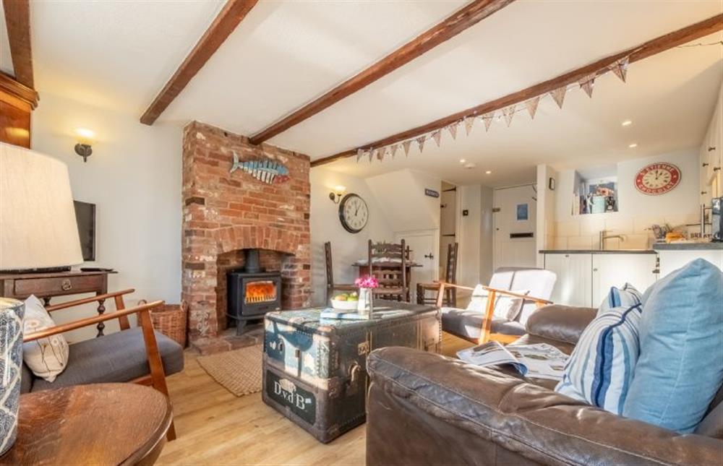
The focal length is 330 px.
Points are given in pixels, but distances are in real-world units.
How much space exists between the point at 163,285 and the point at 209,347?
83cm

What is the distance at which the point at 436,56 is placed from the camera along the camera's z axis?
2.20 m

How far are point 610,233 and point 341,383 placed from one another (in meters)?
4.63

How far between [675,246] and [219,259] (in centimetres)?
392

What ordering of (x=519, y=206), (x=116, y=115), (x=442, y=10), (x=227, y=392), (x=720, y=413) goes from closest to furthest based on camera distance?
(x=720, y=413), (x=442, y=10), (x=227, y=392), (x=116, y=115), (x=519, y=206)

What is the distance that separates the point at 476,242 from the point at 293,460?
17.6 feet

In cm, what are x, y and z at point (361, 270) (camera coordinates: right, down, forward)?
(1, 57, 503)

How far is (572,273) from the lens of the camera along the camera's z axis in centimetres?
432

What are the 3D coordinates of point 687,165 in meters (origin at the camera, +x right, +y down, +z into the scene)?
(3.92, -0.81, 4.03)

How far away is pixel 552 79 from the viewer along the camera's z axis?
2441 mm

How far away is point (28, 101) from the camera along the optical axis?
8.29 feet

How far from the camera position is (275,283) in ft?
12.5

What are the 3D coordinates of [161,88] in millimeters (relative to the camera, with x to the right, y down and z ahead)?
(-1588, -1148, 2656)

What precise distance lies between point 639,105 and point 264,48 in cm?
311

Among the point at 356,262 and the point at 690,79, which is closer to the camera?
the point at 690,79

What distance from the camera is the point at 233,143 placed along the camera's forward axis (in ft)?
11.7

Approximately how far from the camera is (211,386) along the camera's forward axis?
2.31 m

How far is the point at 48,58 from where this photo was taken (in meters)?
2.27

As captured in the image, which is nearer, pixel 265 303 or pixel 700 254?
pixel 700 254

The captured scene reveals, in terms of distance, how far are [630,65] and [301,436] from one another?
10.3 feet

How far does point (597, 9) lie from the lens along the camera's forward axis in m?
1.76

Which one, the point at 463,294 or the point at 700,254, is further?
the point at 463,294

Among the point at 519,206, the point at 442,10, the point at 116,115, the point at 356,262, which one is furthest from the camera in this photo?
the point at 519,206
